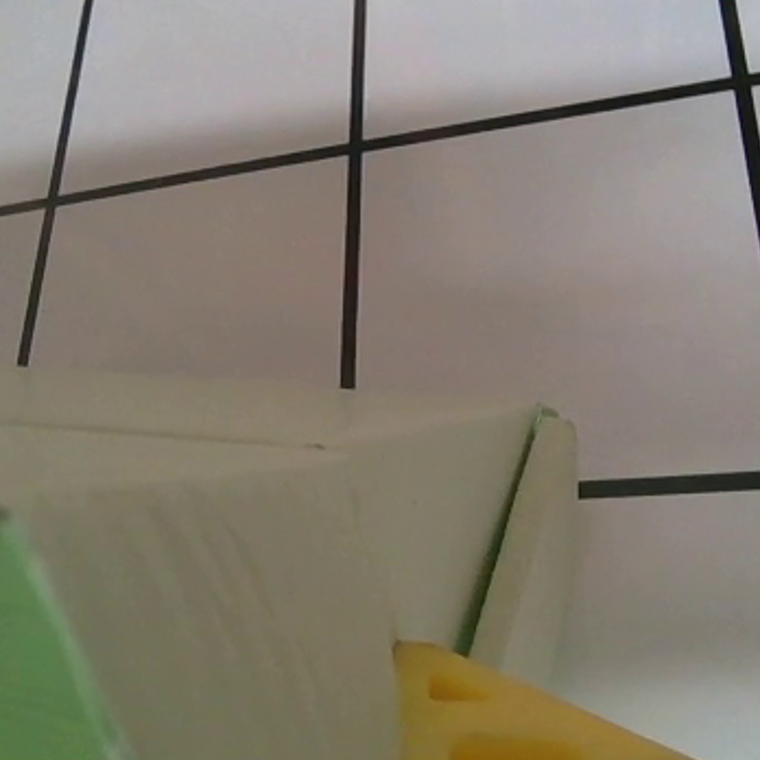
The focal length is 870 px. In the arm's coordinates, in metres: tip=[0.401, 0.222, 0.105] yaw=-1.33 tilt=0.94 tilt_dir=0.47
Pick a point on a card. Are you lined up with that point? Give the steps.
Card: at (195, 571)
Going straight down, the gripper lands at: (387, 700)
Offset right in the picture ~ 0.000 m
Offset up in the picture ~ 0.005 m
Picture right, in the arm's axes = (cos(yaw), sin(yaw)) = (cos(-1.33), sin(-1.33)) = (0.238, -0.971)
Picture up, in the arm's axes = (-sin(yaw), cos(yaw)) = (0.971, 0.238)
Move = offset right * picture right + offset up * picture up = 0.000 * (0.238, -0.971) + 0.005 * (0.971, 0.238) = (0.005, 0.001) m
Goal = tip + move = (0.401, 0.222) + (0.005, 0.001) = (0.406, 0.223) m
Length of the move = sqrt(0.005**2 + 0.001**2) = 0.005 m
Lined up (within 0.02 m)? 0.005 < 0.02, so yes
